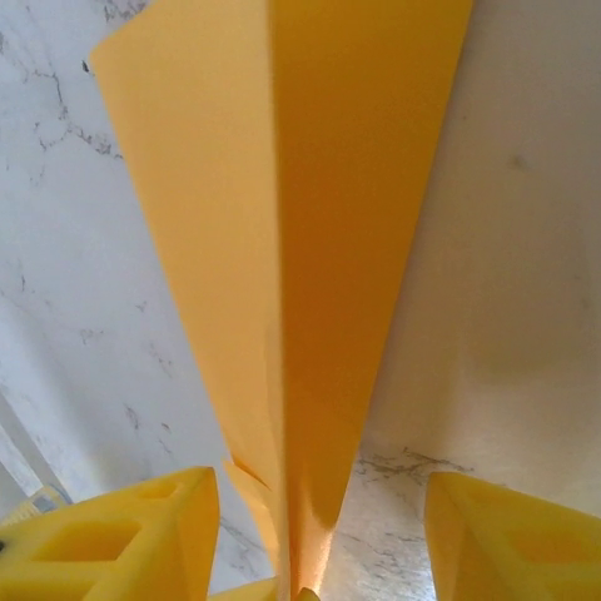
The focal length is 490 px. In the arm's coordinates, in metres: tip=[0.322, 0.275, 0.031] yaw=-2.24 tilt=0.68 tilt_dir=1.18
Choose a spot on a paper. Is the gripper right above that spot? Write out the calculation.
Paper: pixel (277, 122)
Going straight down, the gripper lands at: (359, 454)
Error right in the picture ≈ -0.018 m
Error up in the picture ≈ 0.063 m
Picture right, in the arm's axes = (cos(yaw), sin(yaw)) = (cos(-2.24), sin(-2.24)) = (-0.620, -0.784)
Picture up, in the arm's axes = (-sin(yaw), cos(yaw)) = (0.784, -0.620)
Move = error right · picture right + error up · picture up = -0.018 · (-0.620, -0.784) + 0.063 · (0.784, -0.620) = (0.061, -0.025) m
Goal = tip + move = (0.322, 0.275) + (0.061, -0.025) = (0.383, 0.250) m
Length of the move = √(0.061² + (-0.025)²) = 0.066 m
Lined up (within 0.02 m)? 0.066 ≥ 0.02, so no
